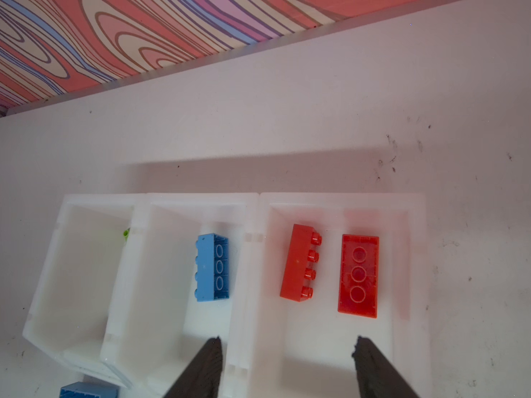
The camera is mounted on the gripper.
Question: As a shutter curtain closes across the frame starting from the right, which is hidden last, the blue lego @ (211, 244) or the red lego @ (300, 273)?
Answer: The blue lego

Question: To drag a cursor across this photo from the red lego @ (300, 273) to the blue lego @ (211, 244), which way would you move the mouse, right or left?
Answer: Left

